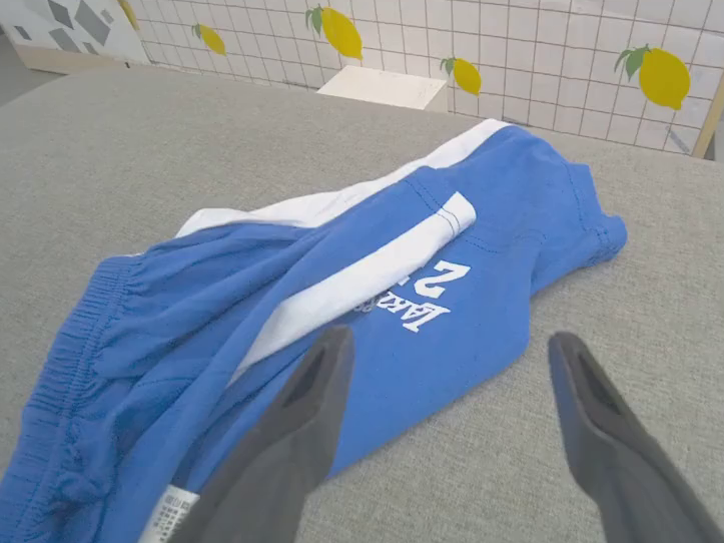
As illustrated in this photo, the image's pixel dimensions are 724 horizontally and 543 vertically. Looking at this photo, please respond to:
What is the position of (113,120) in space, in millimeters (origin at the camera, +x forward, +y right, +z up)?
(482, -220, 135)

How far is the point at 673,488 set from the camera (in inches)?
2.44

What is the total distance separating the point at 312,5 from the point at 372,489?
3.158 feet

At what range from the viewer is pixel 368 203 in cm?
28.4

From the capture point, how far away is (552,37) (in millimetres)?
781

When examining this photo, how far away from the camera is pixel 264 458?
2.95 inches

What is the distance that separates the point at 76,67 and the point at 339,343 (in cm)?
166.7

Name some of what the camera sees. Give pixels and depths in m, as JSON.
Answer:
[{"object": "garment", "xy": [291, 310], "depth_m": 0.240}]

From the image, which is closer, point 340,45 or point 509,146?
point 509,146

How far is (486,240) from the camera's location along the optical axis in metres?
0.28

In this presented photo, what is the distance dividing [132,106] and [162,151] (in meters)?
0.11

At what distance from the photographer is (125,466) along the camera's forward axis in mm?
212

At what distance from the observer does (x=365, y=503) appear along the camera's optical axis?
0.21 meters

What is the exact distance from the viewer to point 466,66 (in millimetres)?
890

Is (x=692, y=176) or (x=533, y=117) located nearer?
(x=692, y=176)

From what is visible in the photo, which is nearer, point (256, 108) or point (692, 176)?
point (692, 176)

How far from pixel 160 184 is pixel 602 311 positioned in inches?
12.59

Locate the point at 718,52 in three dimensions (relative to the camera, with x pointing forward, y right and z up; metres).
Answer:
(0.667, 0.524, 0.326)
